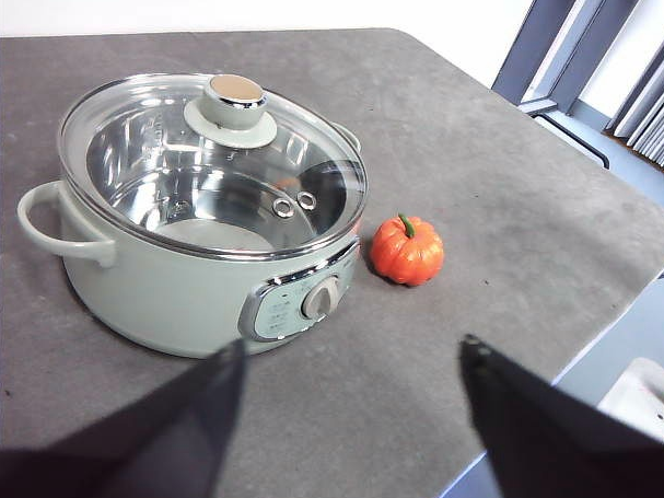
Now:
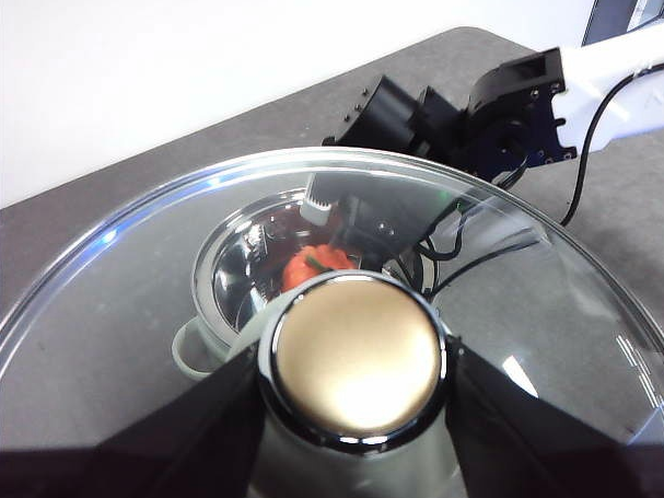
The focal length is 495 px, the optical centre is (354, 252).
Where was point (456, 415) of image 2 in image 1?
on the gripper
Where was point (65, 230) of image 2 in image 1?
out of view
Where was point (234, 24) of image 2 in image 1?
out of view
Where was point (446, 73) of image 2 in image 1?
[376, 61]
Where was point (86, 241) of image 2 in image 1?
out of view
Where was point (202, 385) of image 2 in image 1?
on the gripper
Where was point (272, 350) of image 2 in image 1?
moved
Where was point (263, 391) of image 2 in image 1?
on the gripper
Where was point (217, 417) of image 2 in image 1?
on the gripper
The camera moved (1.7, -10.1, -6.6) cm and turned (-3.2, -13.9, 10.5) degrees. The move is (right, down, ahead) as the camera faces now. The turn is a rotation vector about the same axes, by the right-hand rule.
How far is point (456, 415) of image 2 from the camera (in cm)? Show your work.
Match in image 1: it moves with the camera, so can't triangulate
Estimated depth: about 11.1 cm
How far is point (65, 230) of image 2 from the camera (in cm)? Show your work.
Match in image 1: out of view, so can't triangulate
Estimated depth: about 72.9 cm
